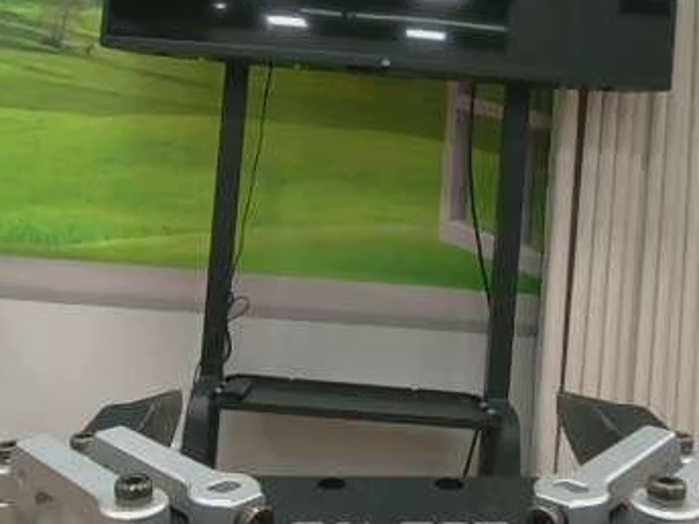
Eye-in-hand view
Query: the depth at the point at (59,149)? Use cm. Return JSON.
Result: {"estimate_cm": 153}
Query: What depth does the camera see the point at (155,1) at? Use cm. Return JSON.
Result: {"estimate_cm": 130}
Query: What's the range from the camera to the point at (313,153)? Use cm. Return JSON.
Result: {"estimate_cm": 156}
Query: What distance is the point at (39,423) from the camera at? Use cm. Return JSON.
Result: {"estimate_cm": 154}
Query: the camera and the point at (504,297) more than 300 cm apart? Return JSON.
Result: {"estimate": false}
Query: How far from the camera would you say the point at (106,248) is? Use cm. Return JSON.
Result: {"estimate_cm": 154}
Query: Check: the point at (346,372) nearer than 330 cm to camera? Return JSON.
Result: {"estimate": true}
